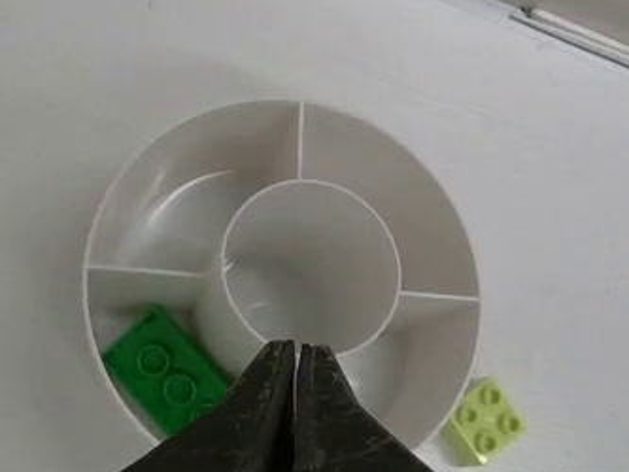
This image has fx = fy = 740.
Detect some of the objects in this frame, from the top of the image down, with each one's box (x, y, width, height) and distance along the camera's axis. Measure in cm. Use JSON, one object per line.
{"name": "white round divided tray", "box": [83, 102, 397, 345], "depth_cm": 26.9}
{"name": "green toy brick", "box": [102, 306, 127, 130], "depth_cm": 28.8}
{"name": "green toy brick", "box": [446, 378, 77, 86], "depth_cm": 35.7}

